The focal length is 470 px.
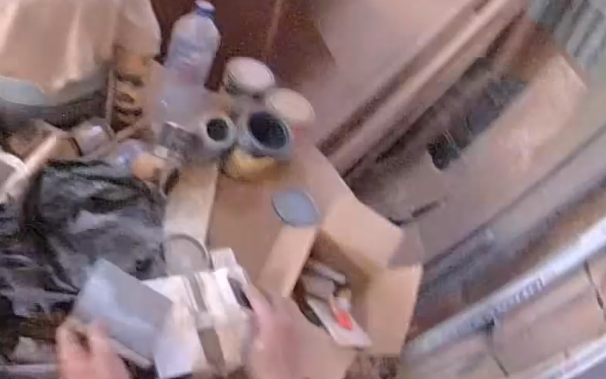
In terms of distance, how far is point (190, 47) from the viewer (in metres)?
0.875

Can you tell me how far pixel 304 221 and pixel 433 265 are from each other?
39.9cm

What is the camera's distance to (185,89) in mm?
930

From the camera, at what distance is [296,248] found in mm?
797

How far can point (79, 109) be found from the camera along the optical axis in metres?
0.829

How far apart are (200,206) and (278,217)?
0.164 m

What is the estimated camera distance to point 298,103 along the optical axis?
3.408 ft

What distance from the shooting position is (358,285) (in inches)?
33.08

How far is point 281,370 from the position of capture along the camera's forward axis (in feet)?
1.688

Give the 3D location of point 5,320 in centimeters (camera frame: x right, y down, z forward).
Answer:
(-38.5, 16.7, 51.3)

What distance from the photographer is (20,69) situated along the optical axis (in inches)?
26.44

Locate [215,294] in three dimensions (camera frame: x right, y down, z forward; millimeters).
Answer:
(-129, 155, 682)

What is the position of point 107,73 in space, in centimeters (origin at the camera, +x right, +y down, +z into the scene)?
(-34.0, -22.3, 79.5)

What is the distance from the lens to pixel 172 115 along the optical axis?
35.33 inches
